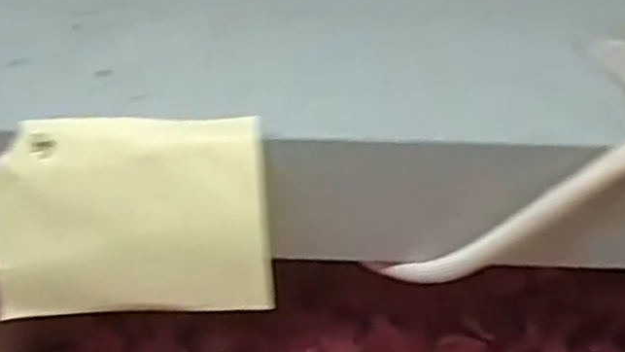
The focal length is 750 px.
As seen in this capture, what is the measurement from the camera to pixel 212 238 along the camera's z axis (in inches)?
10.56

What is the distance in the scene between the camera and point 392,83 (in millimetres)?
293

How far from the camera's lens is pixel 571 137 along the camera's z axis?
270mm

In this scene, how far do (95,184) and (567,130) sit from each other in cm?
16.5

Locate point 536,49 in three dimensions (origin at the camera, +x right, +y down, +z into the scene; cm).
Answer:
(9.0, -5.3, 31.4)

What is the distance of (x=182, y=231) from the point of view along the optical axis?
267 millimetres

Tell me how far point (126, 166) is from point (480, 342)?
1.051ft

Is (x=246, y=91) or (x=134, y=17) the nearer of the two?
(x=246, y=91)

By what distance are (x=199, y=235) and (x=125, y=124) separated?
4.7 centimetres

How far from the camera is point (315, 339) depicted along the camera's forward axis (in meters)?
0.496

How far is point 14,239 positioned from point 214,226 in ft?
0.238

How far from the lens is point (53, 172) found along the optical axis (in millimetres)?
260

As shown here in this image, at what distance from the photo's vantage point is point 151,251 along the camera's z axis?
270 mm

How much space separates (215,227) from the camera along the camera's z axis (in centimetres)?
26.7

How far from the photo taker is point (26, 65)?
0.936ft

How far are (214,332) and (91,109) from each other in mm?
249

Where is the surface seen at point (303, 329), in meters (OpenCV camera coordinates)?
(-0.007, 0.096, 0.497)

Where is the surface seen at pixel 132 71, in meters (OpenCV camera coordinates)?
(-0.070, -0.041, 0.286)

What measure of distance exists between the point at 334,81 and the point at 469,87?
0.167ft
